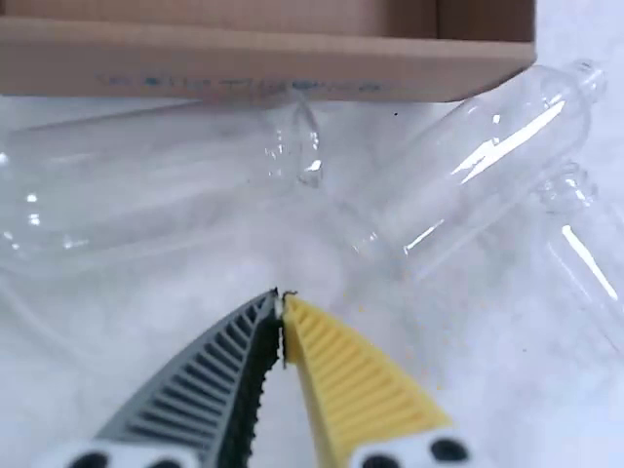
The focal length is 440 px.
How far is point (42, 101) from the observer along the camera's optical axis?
143 mm

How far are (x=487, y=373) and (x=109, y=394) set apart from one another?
0.149 m

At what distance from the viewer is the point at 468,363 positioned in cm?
18.5

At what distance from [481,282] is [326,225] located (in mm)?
70

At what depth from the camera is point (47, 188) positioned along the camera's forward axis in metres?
0.143

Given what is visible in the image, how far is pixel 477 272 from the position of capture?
0.182 metres

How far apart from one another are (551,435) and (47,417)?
0.205 m

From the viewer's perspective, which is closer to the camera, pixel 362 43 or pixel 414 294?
pixel 362 43

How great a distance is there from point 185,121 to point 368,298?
0.308 ft

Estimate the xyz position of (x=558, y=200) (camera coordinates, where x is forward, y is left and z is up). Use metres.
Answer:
(0.187, -0.107, 0.012)

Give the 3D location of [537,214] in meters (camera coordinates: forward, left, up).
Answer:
(0.186, -0.097, 0.006)

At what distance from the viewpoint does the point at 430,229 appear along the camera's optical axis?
0.175 metres

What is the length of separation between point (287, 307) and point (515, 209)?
0.371ft

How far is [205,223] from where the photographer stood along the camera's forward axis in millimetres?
157

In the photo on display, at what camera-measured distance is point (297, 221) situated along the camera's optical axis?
0.165 meters

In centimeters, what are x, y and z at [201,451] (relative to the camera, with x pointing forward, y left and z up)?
(7.7, 1.8, -3.9)

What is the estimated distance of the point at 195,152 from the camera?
6.05 inches

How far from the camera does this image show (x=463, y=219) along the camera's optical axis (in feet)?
0.583

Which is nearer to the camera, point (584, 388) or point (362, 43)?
point (362, 43)

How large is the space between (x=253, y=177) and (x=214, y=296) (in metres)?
0.045

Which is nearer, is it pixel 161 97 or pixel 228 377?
pixel 228 377
